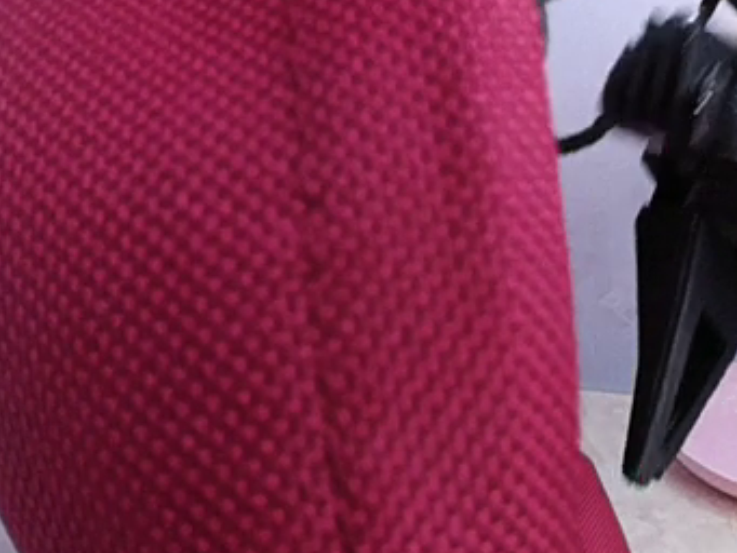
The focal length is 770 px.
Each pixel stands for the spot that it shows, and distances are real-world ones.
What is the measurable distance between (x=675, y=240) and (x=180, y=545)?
0.560 feet

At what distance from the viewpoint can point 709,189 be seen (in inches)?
7.14

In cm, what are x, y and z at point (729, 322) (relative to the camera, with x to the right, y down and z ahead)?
(10.3, 1.2, 20.1)

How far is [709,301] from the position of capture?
0.19 meters

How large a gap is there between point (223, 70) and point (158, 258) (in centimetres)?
1.3

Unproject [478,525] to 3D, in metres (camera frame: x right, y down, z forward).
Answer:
(0.007, 0.017, 0.050)

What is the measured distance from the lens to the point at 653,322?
7.67 inches

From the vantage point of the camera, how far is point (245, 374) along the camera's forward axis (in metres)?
0.05

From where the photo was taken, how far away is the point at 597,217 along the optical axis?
656mm

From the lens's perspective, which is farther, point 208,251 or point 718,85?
point 718,85

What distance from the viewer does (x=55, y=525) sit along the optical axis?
0.05m

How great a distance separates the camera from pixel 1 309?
0.164ft

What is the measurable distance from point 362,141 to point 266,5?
1.2 cm

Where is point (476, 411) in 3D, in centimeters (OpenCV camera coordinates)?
(0.7, 0.9, 4.9)

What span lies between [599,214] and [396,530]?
25.32 inches

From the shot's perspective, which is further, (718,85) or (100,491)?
(718,85)

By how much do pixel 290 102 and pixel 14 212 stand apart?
20 millimetres

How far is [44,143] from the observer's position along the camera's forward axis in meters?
0.05

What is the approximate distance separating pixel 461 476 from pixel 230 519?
1.6cm

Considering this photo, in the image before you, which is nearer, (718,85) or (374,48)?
(374,48)

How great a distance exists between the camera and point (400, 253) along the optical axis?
1.90 inches
